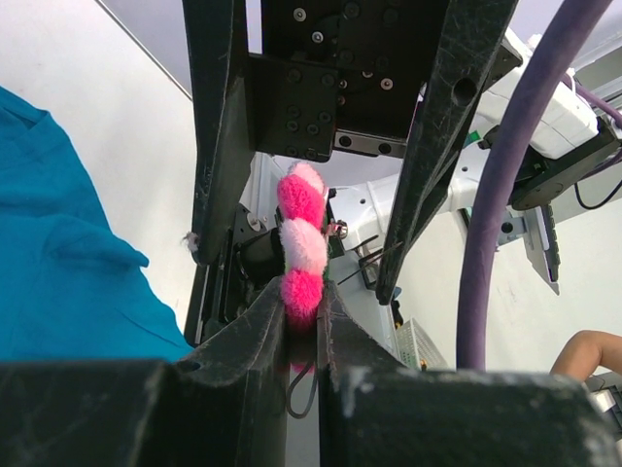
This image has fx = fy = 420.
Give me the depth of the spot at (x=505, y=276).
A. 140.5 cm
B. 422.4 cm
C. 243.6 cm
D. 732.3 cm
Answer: C
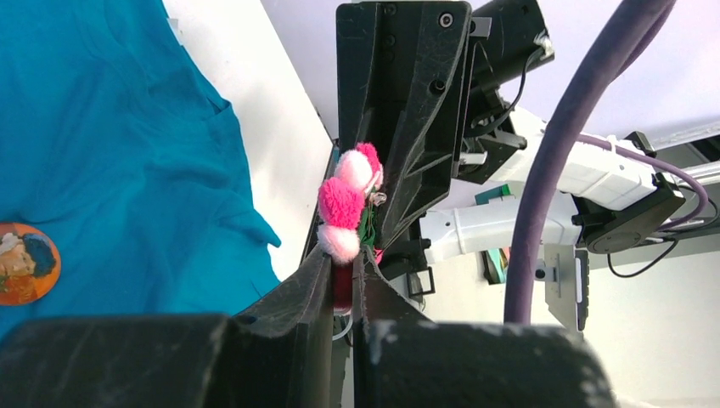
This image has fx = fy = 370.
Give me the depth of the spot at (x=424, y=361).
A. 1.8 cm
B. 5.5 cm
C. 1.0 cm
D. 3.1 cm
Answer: D
